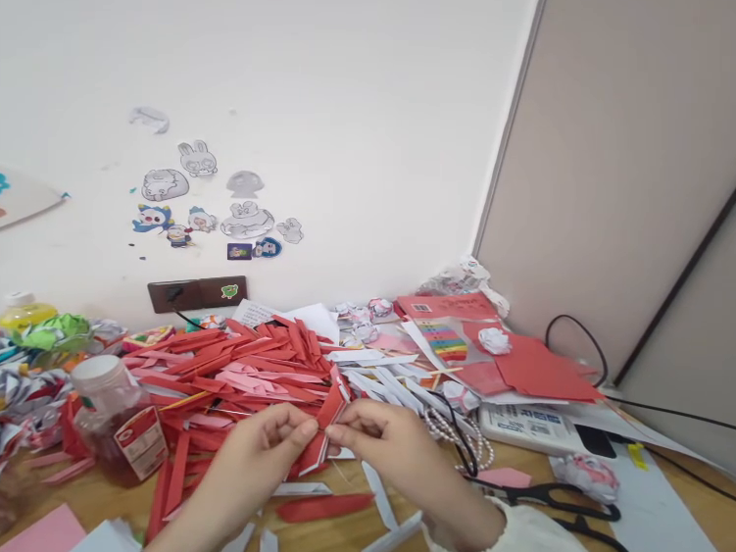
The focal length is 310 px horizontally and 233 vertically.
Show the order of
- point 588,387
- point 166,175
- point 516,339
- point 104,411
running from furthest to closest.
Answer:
point 516,339
point 588,387
point 166,175
point 104,411

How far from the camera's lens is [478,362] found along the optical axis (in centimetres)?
57.6

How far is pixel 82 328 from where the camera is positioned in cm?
27.7

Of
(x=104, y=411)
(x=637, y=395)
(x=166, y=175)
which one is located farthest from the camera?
(x=637, y=395)

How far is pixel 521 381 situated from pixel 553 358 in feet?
0.413

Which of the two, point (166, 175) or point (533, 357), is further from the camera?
point (533, 357)

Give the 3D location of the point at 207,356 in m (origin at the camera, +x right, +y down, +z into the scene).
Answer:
(-0.260, 0.169, 0.494)

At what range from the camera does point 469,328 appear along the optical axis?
2.132 feet

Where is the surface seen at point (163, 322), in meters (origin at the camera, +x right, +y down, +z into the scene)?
(-0.397, 0.119, 0.579)

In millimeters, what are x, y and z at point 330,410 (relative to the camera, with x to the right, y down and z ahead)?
(-34, 150, 282)

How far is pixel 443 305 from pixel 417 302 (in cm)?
5.8

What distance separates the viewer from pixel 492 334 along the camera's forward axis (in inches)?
23.05

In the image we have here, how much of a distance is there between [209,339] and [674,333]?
0.681m

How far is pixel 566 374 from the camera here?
52.5cm

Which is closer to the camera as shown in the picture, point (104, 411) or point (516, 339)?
point (104, 411)

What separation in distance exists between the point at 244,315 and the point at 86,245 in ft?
1.011

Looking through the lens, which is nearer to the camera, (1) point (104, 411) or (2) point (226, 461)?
(2) point (226, 461)

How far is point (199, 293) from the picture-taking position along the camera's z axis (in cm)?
57.9

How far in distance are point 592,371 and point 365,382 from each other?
36.9 cm

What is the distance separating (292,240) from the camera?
22.97 inches

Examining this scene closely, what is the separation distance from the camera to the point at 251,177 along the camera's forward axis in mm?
487

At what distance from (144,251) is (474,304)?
682mm

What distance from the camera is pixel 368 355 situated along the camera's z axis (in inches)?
21.05
